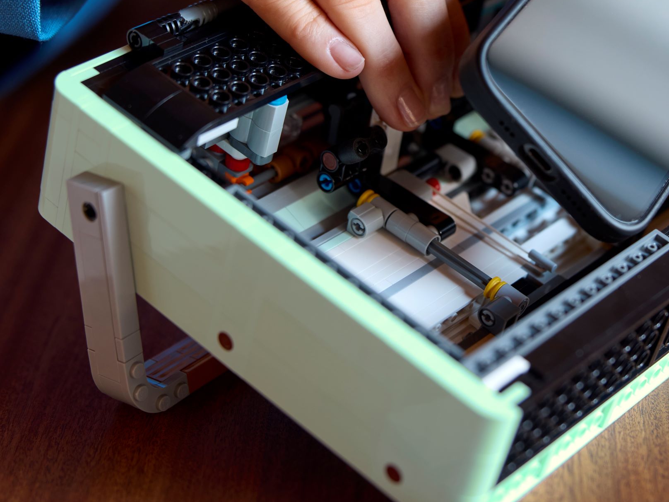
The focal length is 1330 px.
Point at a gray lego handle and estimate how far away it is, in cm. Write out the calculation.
Location: (123, 305)
Endpoints: (74, 178), (163, 410)
Span in the image = √((163 - 74)² + (410 - 178)²) = 248 px
Actual span ≈ 8.0 cm
Depth = focal length × actual span / span in the image = 1330 × 8.0 / 248 = 42.9 cm
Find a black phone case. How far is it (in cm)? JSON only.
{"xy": [530, 135], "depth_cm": 41.9}
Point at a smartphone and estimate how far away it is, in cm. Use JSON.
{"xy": [625, 45], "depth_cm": 46.6}
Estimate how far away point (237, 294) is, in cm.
40.2
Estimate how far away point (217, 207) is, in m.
0.395
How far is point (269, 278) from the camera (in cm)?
39.0
